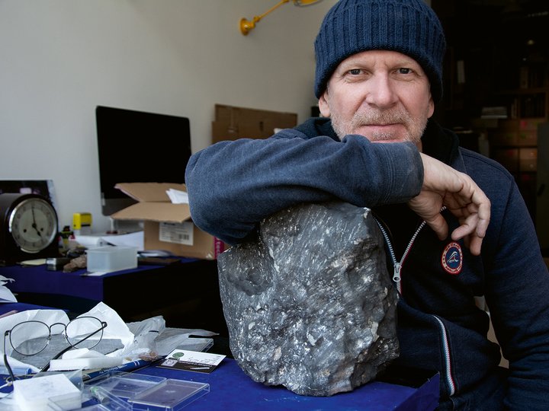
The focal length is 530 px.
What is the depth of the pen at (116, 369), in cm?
79.2
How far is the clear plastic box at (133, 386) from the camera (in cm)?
73.9
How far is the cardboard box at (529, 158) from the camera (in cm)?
552.7
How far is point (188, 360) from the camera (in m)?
0.833
